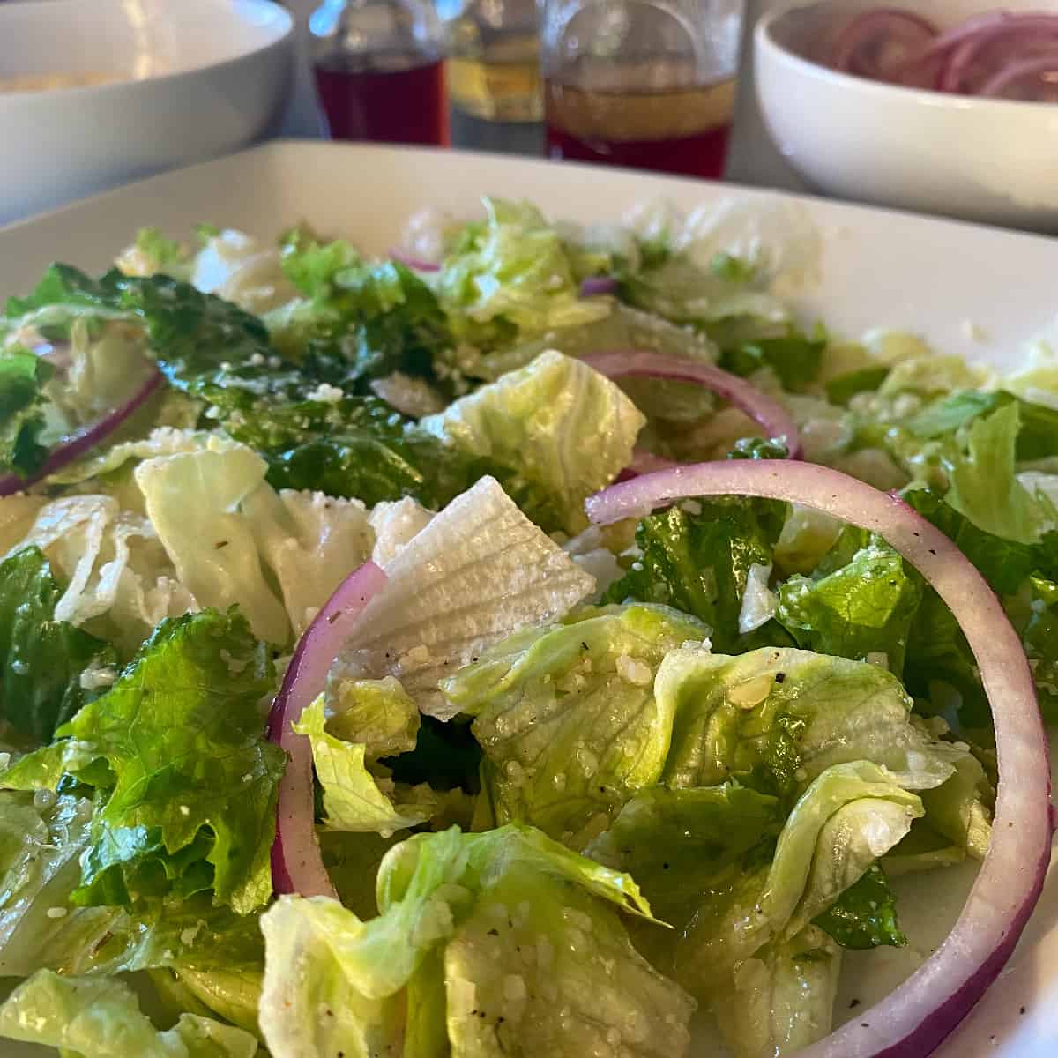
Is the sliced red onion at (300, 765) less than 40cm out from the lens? Yes
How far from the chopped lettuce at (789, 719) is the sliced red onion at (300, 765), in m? Roughly 0.06m
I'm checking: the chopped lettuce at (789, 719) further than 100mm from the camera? Yes
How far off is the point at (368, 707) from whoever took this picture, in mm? Roughly 199mm
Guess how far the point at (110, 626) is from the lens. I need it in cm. Roughly 23cm
